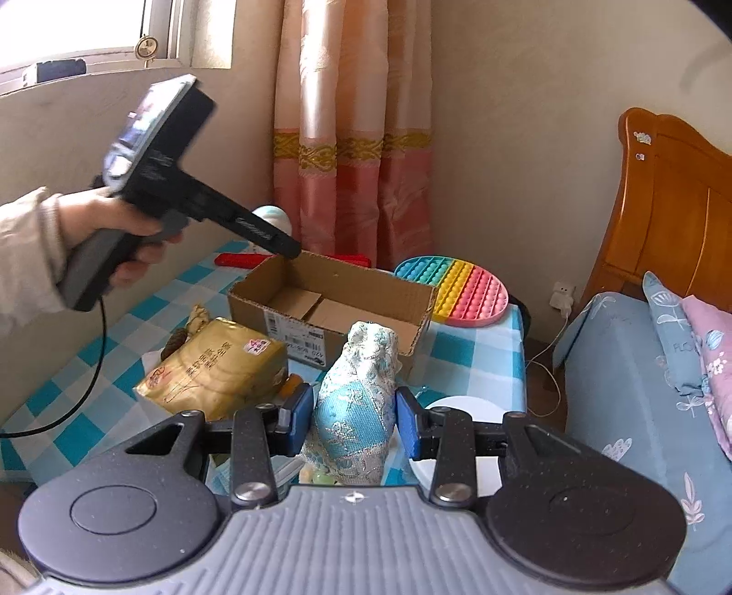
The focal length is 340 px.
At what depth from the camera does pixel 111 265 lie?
20.1 cm

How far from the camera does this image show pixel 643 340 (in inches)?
25.95

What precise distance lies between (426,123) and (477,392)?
87.7 cm

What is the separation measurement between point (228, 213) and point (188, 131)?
0.066 meters

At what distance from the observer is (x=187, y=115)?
17.1 centimetres

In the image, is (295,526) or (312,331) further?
(312,331)

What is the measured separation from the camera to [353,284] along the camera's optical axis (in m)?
0.469

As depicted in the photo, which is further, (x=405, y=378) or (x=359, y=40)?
(x=359, y=40)

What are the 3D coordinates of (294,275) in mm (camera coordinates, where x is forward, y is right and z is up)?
(501, -92, 59)

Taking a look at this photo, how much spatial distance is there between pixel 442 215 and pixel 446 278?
0.683 meters

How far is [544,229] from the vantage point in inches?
41.15

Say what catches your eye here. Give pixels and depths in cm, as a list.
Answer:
- checked table (151, 301): 48.3 cm
- rainbow bubble mat (462, 288): 55.1 cm

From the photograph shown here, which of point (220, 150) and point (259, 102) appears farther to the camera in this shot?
point (259, 102)

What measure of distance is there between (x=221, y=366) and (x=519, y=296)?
3.949 feet

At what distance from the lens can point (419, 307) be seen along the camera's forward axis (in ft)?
1.457

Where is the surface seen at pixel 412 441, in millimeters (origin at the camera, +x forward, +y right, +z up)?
(98, 17, -39)

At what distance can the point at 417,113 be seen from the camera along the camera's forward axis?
2.807 feet

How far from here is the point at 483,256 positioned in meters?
1.193
